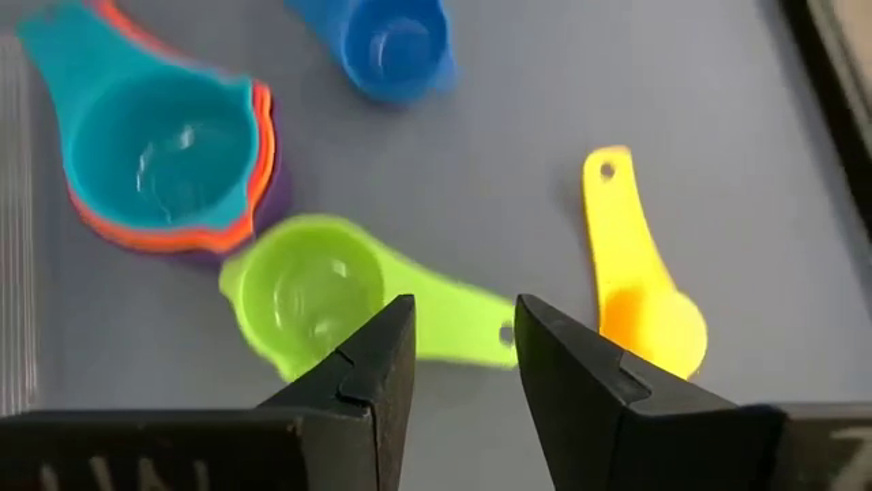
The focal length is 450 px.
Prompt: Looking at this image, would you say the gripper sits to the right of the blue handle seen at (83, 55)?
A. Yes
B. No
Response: A

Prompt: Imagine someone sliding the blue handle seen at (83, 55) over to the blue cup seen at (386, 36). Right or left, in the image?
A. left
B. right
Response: B

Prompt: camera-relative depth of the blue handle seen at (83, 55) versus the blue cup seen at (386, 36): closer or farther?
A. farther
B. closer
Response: B

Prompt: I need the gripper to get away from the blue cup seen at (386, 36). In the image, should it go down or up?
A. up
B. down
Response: B

